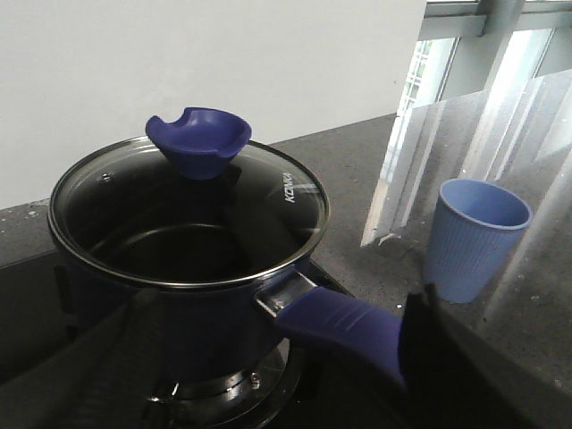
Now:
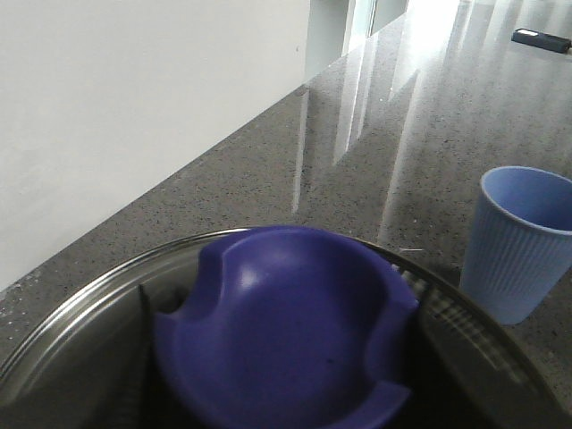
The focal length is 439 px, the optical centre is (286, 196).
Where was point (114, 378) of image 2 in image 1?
on the gripper
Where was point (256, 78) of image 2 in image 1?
[348, 96]
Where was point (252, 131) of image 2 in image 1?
[332, 136]
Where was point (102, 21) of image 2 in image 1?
[231, 30]
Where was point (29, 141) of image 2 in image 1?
[168, 93]
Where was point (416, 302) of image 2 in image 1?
on the gripper
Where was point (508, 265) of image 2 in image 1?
[453, 248]
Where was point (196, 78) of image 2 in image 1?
[292, 82]
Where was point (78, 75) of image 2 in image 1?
[206, 60]
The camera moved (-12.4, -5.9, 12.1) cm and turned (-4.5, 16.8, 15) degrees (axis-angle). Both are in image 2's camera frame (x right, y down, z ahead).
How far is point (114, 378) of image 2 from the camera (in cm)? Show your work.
Same point in image 1: it moves with the camera, so can't triangulate
Depth by eye ≈ 8.6 cm
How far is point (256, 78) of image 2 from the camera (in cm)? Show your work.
Same point in image 1: (348, 96)
Lens distortion: small
With the camera's turn undone = (348, 96) rotated by (4.5, -16.8, -15) degrees = (186, 62)
Shift in x = 186 - 256 = -70 px
Pixels from centre = 186 - 286 = -100 px
Depth = (focal length × move right - pixels from centre × move ahead) / shift = (439 × (-12.4) - (-100) × 12.1) / (-70) = (-5443.6 - (-1210)) / (-70) = -4233.6 / (-70) = 60.5 cm
